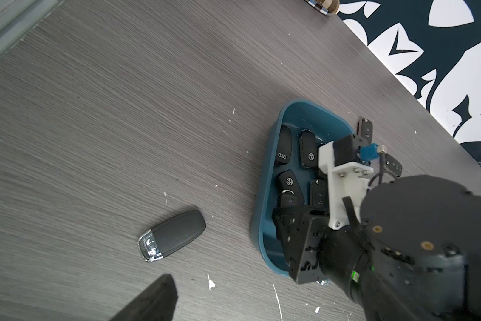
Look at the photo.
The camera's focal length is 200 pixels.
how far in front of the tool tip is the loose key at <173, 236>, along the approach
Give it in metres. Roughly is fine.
About 0.13 m
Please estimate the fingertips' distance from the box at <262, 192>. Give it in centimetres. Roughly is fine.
About 18 cm
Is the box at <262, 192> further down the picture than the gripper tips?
No
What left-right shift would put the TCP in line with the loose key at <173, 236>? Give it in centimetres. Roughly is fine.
12 cm left
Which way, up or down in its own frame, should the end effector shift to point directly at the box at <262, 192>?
Down
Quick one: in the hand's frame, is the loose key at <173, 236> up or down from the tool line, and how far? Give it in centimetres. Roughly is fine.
9 cm down
